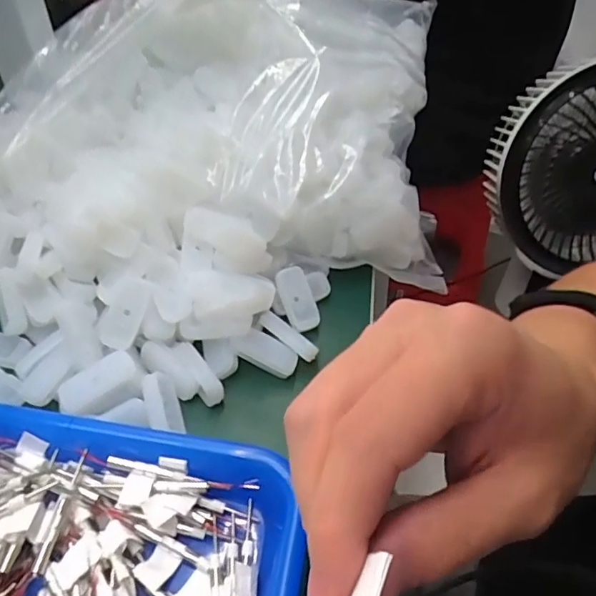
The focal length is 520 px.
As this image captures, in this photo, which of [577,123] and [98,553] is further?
[577,123]

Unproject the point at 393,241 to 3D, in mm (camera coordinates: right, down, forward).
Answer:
(68, -40, 372)

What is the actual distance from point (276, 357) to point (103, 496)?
118 millimetres

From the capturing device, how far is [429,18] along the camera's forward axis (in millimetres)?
584

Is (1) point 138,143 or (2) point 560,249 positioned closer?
(1) point 138,143

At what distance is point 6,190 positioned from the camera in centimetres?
36.3

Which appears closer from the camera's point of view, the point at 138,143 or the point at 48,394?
the point at 48,394

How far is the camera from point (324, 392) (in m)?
0.150

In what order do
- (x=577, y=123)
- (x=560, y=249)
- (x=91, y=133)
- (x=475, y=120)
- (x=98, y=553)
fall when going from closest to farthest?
1. (x=98, y=553)
2. (x=91, y=133)
3. (x=577, y=123)
4. (x=560, y=249)
5. (x=475, y=120)

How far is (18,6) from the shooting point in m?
0.411

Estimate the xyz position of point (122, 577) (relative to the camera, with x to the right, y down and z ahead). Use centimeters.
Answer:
(-7.5, 12.0, 22.4)

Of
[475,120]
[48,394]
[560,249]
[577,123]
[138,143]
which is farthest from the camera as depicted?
[475,120]

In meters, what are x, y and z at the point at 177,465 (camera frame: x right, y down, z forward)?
(-0.060, 0.083, 0.259)

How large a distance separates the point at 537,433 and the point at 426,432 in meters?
0.041

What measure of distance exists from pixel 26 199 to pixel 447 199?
94.7cm

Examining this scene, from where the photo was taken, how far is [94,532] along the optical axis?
241mm

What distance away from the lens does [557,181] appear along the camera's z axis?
535 millimetres

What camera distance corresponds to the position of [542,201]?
0.543 metres

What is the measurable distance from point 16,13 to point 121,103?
98mm

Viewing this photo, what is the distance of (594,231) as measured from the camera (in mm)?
563

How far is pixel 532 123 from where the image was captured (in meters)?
0.515

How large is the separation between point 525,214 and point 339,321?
0.983ft

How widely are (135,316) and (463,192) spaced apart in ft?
3.056
